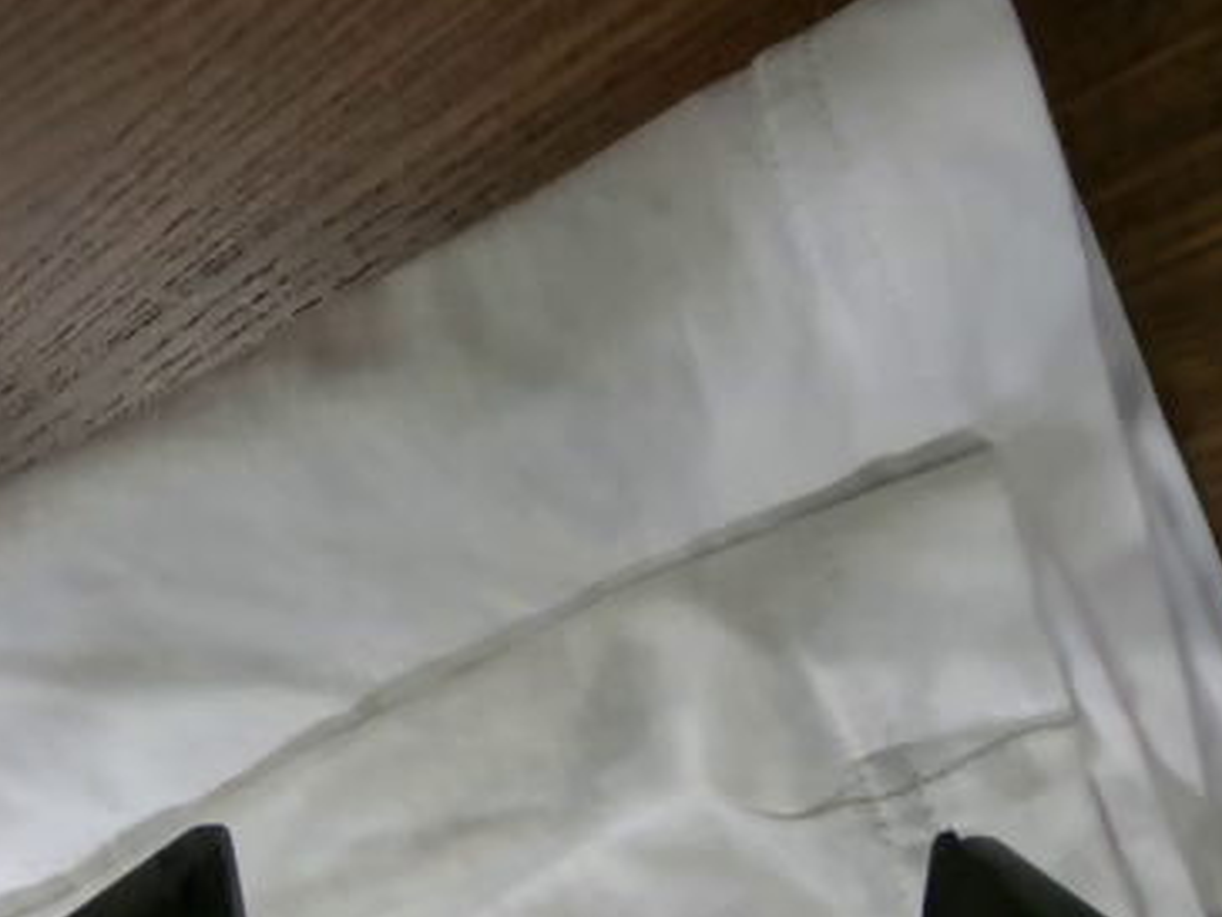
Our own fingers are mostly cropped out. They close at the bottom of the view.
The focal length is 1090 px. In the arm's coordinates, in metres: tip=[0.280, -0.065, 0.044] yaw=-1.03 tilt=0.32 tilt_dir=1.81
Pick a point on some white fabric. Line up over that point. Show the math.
White fabric: at (659, 572)
Spot straight below the gripper: (718, 646)
Offset right in the picture ≈ -0.008 m
Offset up in the picture ≈ 0.008 m
Picture right, in the arm's axes = (cos(yaw), sin(yaw)) = (cos(-1.03), sin(-1.03)) = (0.515, -0.857)
Picture up, in the arm's axes = (-sin(yaw), cos(yaw)) = (0.857, 0.515)
Move = offset right × picture right + offset up × picture up = -0.008 × (0.515, -0.857) + 0.008 × (0.857, 0.515) = (0.003, 0.011) m
New position = tip + move = (0.280, -0.065) + (0.003, 0.011) = (0.283, -0.054) m
Length of the move = √(0.003² + 0.011²) = 0.011 m
Lined up before the move (within 0.02 m)? 0.011 < 0.02, so yes
